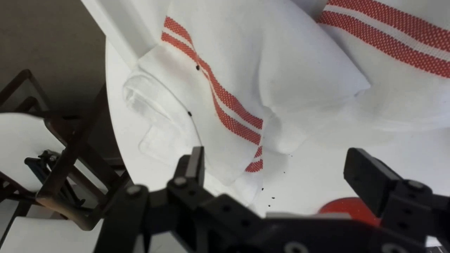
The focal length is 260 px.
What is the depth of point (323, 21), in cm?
18.9
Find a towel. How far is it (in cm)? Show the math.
Location: (200, 80)
Endpoints: (164, 20), (291, 151)
Apparent size = sqrt((291 - 164)**2 + (151 - 20)**2) = 182 px
Real size ~ 18.4 cm
Distance from the camera = focal length * real size / apparent size = 260 * 18.4 / 182 = 26.3 cm
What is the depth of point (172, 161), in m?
0.34
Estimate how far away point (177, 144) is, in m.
0.31
